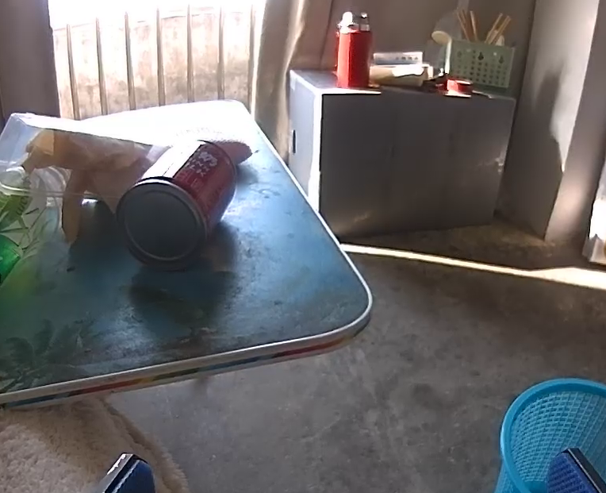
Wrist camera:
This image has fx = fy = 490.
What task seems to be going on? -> Possibly tidying up the table
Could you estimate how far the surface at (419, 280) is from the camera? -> approx. 1.140 m
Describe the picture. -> A red can lies on its side on a blue table beside clear plastic and tan crumpled material, with a grey cabinet holding various items behind and a blue mesh basket on the floor.
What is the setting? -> It is a sunlit room with a bare grey floor and a barred window.
